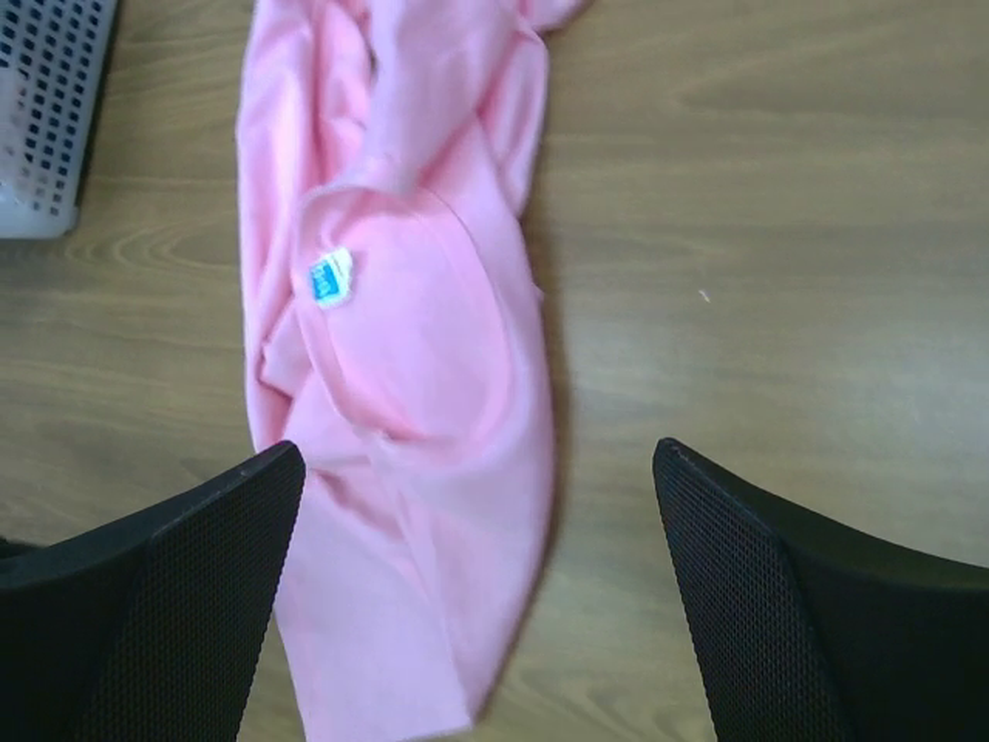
Sideways, where's the pink cloth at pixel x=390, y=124 compared to the fingertips (cm)? Answer: Left by 4.1 centimeters
I'd like the distance from the camera to the pink cloth. I need it in cm. Answer: Roughly 27.1 centimeters
